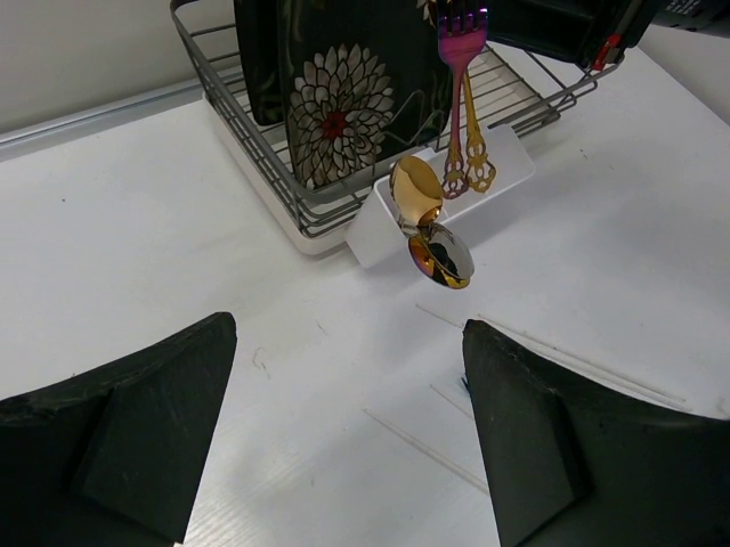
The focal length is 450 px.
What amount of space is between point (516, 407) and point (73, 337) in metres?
0.406

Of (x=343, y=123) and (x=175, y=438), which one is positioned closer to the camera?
(x=175, y=438)

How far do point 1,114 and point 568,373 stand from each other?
0.585 m

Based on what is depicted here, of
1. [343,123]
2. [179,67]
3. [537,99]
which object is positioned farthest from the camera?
[537,99]

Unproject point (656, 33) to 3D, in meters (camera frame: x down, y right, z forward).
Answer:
(-0.402, 0.479, 0.729)

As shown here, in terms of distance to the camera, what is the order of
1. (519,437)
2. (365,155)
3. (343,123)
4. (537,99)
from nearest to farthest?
(519,437) < (343,123) < (365,155) < (537,99)

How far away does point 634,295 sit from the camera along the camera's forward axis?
20.27 inches

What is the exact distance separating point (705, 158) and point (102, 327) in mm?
805

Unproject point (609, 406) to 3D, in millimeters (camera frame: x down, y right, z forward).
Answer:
(22, 42, 77)

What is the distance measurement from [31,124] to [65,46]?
0.100 meters

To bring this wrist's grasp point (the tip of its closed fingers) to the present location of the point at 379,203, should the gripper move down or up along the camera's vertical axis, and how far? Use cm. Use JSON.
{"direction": "up", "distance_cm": 7.2}

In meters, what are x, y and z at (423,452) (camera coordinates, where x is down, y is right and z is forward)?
(0.155, 0.052, 0.395)

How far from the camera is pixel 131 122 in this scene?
494mm

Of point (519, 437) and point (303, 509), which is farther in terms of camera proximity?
point (303, 509)

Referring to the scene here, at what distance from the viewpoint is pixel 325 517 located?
1.177ft

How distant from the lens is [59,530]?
7.1cm

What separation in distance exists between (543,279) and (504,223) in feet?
0.259

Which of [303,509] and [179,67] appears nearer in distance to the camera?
[303,509]

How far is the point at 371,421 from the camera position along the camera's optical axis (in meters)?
0.399

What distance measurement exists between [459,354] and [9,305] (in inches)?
16.16

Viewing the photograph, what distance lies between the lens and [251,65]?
392 mm

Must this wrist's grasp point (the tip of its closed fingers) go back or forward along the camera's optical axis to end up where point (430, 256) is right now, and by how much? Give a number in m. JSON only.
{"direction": "forward", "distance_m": 0.104}

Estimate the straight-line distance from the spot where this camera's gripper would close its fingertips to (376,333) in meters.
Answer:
0.291

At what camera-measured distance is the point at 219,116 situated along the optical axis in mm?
454

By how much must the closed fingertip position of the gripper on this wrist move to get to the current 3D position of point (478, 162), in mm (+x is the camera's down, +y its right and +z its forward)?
(-104, 92, 189)

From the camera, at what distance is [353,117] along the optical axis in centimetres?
42.0

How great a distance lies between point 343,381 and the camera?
41.1 cm
